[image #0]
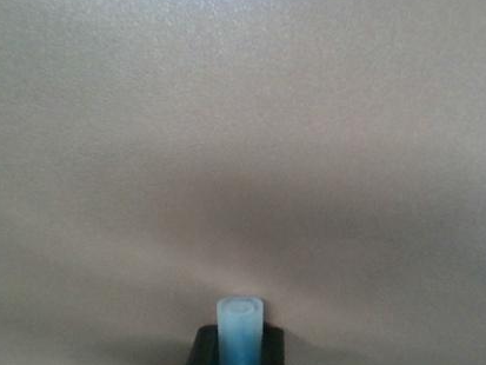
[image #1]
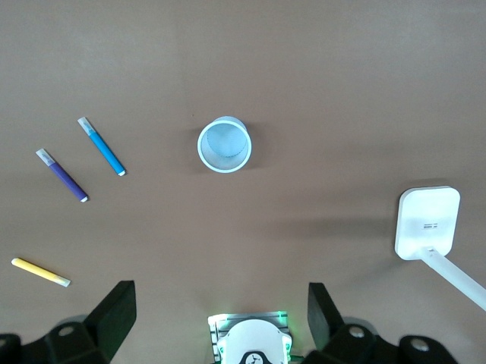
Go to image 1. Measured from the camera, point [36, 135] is 58 cm away.
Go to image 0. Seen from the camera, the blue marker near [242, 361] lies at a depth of 15 cm.
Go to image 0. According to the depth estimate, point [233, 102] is 14 cm from the camera.
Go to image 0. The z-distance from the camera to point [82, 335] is 16 cm.
